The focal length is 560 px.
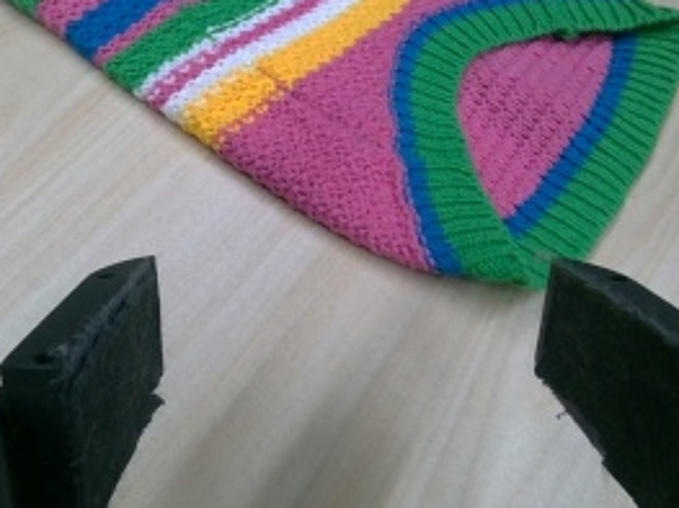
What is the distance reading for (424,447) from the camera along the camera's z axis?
13.6cm

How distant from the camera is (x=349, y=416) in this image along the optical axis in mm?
136

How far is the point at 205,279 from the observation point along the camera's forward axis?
14.6 cm

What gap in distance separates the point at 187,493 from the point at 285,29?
0.144 m

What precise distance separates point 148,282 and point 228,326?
0.168ft

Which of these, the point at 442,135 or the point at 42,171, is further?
the point at 442,135

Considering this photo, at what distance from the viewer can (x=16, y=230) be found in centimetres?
14.3

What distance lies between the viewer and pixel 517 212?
0.558 feet

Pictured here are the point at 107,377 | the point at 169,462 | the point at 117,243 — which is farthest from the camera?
the point at 117,243

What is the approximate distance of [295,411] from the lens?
0.134 m

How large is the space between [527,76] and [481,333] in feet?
0.310

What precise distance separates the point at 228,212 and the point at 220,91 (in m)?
0.039

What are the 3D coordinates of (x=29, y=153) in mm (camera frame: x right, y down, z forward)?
(-88, -29, 154)

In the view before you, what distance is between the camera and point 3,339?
129 millimetres

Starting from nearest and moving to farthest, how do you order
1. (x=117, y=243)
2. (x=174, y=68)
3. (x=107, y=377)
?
(x=107, y=377), (x=117, y=243), (x=174, y=68)

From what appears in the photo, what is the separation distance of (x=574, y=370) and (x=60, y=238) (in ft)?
0.410

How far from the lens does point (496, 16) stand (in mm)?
206

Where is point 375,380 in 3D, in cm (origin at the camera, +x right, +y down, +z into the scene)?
(0.9, 3.2, 14.1)

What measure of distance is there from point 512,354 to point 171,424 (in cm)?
8.9

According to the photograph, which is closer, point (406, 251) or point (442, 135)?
point (406, 251)

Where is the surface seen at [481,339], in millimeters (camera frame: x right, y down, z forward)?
(37, 23, 152)

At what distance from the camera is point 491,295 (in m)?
0.158

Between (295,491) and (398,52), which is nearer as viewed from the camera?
(295,491)
